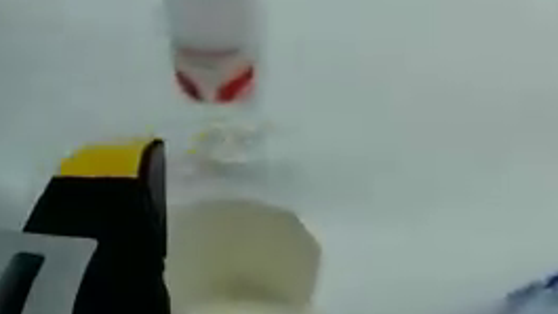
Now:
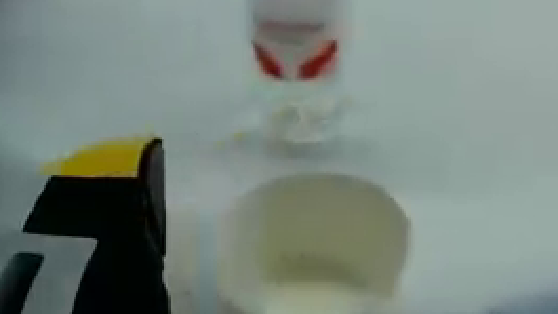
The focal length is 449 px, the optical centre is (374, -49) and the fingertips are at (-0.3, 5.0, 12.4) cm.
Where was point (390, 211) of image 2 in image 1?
[301, 237]
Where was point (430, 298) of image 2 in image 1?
out of view
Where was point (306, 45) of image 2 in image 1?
[221, 70]
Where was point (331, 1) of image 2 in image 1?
[245, 26]
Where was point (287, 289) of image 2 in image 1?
[212, 310]
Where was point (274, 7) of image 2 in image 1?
[189, 32]
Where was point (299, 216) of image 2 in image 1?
[215, 239]
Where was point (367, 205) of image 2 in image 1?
[277, 230]
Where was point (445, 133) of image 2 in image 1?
[367, 155]
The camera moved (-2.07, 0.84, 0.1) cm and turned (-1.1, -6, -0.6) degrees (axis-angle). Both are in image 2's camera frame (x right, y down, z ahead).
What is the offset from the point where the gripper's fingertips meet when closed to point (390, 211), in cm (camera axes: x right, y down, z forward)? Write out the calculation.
Match in image 1: (301, 237)
Lens distortion: too large to triangulate
Depth by eye ≈ 15.2 cm
Right of the camera ≈ 0.6 cm
Down from the camera ≈ 10.0 cm
From the fingertips = (right, down, depth) - fingertips = (0.6, 10.0, 15.2) - (-0.3, 5.0, 12.4) = (0.9, 5.0, 2.8) cm
Between the fingers? no
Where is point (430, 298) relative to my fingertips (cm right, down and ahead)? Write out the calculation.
Match in image 1: out of view, so can't triangulate
Depth by eye ≈ 17.9 cm
Right of the camera ≈ 2.9 cm
Down from the camera ≈ 17.8 cm
From the fingertips = (right, down, depth) - fingertips = (2.9, 17.8, 17.9) - (-0.3, 5.0, 12.4) = (3.2, 12.8, 5.5) cm
Between the fingers? no
